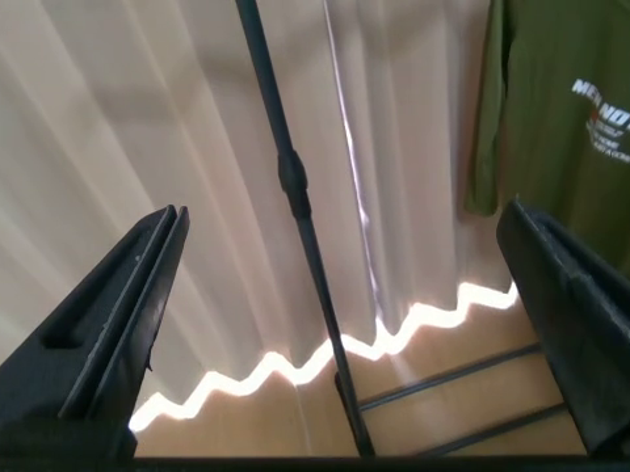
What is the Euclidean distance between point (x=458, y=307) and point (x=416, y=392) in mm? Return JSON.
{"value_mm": 276}

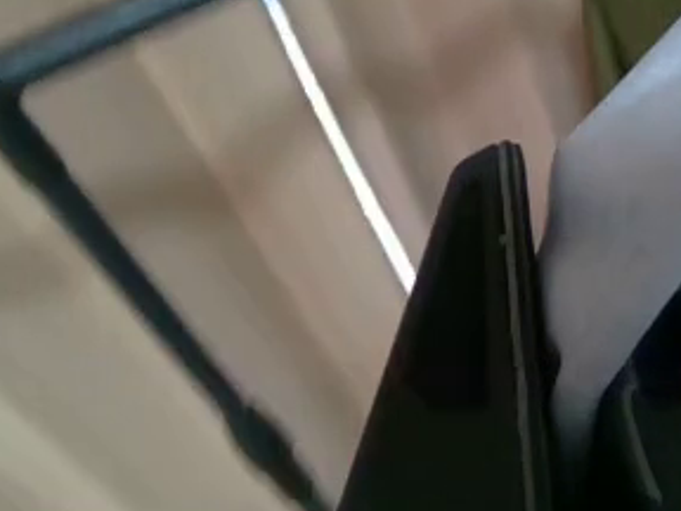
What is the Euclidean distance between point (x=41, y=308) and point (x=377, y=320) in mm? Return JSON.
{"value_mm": 324}

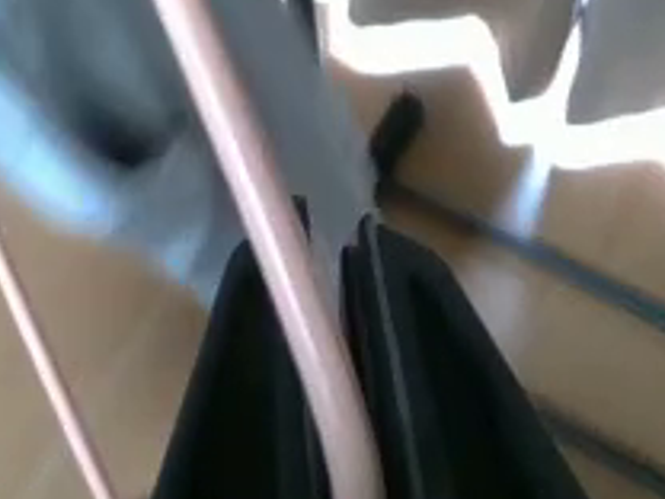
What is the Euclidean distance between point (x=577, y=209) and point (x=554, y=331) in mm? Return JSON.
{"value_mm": 138}

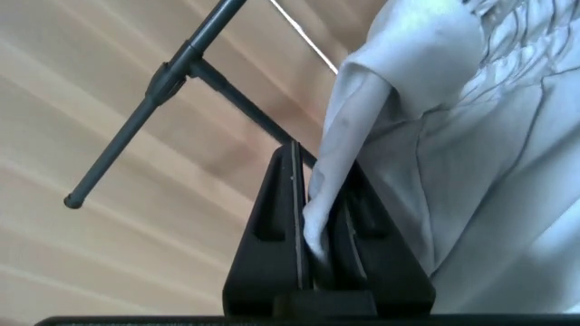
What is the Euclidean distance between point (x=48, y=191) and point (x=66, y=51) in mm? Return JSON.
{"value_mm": 355}

